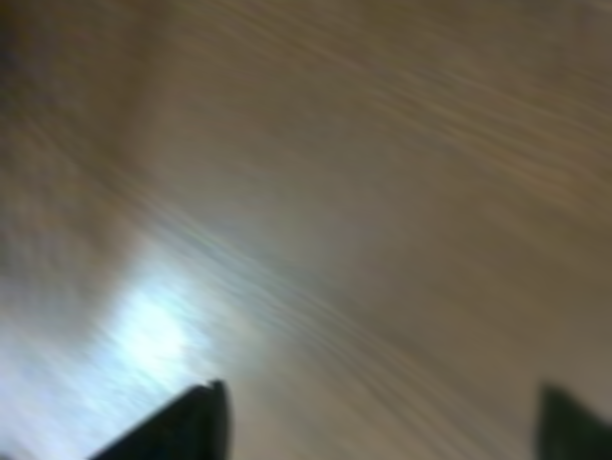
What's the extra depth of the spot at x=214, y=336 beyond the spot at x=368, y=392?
7.2 centimeters
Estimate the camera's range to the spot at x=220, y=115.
39.1 centimeters
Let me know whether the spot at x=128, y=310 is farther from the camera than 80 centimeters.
no
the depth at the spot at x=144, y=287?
42.4 centimeters
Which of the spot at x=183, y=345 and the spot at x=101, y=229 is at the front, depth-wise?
the spot at x=183, y=345
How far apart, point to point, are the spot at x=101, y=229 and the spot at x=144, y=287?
7.5 centimeters
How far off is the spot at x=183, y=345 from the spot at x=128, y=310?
6.8 centimeters
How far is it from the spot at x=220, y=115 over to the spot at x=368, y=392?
23.8 centimeters
